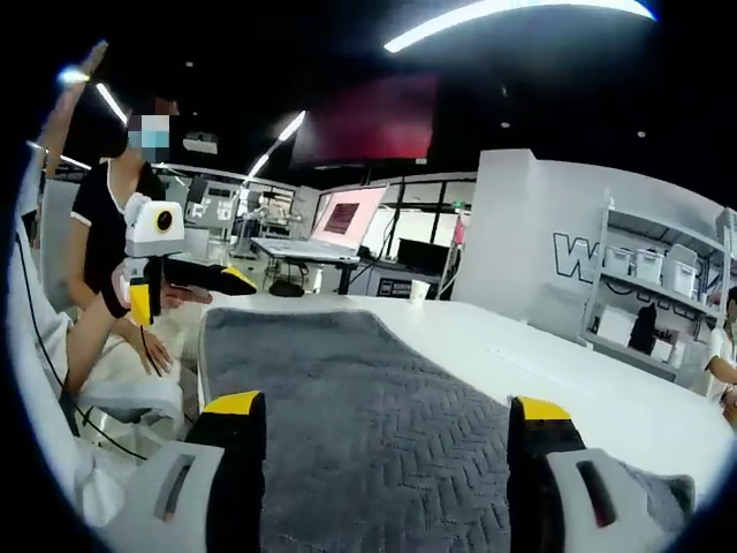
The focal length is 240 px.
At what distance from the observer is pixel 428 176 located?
13.785 feet

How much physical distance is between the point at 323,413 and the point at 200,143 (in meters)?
5.94

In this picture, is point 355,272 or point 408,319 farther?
point 355,272

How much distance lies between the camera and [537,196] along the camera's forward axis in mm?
2313

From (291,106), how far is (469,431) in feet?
12.94

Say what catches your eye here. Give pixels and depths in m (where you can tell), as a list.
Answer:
- lettered wall [571,256]: 2.050 m
- shelves [662,277]
- white wall [541,219]: 2.302 m

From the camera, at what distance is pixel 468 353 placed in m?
0.50

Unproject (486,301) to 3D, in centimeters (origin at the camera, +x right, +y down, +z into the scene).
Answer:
(120.3, 14.7, 264.2)

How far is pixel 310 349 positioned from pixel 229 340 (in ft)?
0.42

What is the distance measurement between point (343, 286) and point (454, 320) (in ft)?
1.35

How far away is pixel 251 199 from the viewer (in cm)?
560.9

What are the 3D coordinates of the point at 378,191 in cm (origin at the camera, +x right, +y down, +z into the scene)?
(-1.4, -30.1, 71.4)

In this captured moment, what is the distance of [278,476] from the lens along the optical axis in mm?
127

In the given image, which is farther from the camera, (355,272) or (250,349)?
(355,272)

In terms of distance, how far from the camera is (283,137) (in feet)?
10.82

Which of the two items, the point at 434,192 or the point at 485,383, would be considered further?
the point at 434,192

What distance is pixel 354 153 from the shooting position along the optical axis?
679mm

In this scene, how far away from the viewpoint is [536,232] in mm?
2287
